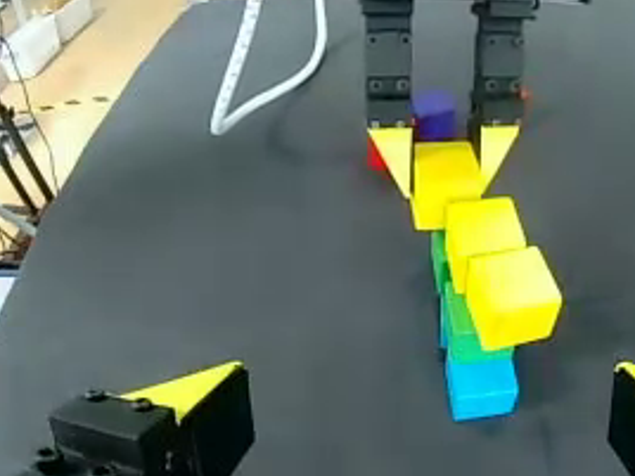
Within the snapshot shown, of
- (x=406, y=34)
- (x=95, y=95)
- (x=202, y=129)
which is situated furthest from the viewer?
(x=95, y=95)

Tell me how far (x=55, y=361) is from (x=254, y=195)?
195 mm

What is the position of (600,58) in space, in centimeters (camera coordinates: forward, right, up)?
(43.4, 28.6, 18.8)

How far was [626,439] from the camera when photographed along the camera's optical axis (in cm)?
8.2

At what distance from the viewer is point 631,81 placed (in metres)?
0.401

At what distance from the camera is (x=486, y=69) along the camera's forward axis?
20.9 centimetres

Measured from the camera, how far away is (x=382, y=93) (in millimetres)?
215

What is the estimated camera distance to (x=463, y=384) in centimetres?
22.0

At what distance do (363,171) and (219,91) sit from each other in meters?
0.207

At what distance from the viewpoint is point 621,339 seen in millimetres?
242

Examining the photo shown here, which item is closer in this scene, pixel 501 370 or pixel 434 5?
pixel 501 370

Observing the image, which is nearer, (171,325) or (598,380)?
(598,380)

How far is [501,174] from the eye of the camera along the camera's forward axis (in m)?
0.349

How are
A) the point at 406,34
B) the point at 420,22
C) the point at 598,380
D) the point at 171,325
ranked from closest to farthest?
the point at 406,34
the point at 598,380
the point at 171,325
the point at 420,22

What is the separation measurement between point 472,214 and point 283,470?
0.523 feet

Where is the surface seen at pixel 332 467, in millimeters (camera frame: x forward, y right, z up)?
(235, 2, -115)

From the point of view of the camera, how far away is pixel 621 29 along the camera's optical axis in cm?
46.9

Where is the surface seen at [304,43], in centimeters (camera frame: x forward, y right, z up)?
(53.3, -2.2, 21.4)

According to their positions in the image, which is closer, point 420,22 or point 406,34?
point 406,34

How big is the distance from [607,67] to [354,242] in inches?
12.86

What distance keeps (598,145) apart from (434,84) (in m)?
0.163

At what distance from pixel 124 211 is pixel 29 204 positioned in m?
1.539

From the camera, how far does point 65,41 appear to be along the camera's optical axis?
9.138 ft
